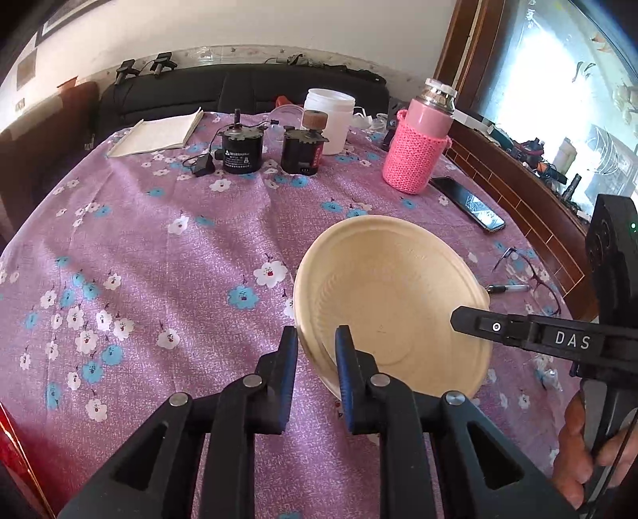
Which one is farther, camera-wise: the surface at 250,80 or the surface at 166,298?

the surface at 250,80

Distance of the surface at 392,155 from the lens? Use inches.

13.2 in

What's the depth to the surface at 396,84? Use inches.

50.9 in

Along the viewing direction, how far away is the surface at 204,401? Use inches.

2.6 in

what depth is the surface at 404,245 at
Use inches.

6.7 in

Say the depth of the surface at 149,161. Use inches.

12.0 in

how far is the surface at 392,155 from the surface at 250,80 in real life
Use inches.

45.5 in

